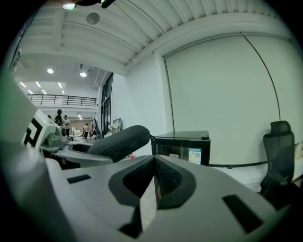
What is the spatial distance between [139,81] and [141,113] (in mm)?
793

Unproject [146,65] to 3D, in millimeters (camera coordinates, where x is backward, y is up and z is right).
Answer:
(-1408, 1280, -129)

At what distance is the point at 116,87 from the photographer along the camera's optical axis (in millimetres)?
2414

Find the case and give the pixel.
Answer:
(119, 142)

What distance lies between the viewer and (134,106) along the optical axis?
1637 millimetres

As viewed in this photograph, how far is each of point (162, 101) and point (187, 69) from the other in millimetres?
748

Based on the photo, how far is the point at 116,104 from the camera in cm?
231.3

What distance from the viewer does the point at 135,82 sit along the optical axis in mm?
1647

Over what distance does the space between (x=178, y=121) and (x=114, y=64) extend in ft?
7.268

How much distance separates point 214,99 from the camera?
30.62 inches

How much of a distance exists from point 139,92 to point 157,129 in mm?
924

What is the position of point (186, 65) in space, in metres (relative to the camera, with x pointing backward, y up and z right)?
(-1.020, 0.981, 0.609)

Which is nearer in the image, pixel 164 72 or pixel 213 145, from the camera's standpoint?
pixel 213 145

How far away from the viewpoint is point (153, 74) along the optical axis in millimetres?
1287

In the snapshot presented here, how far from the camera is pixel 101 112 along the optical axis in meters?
5.321

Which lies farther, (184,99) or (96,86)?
(96,86)

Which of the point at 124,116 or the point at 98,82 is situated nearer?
the point at 124,116

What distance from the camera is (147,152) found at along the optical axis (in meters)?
1.363
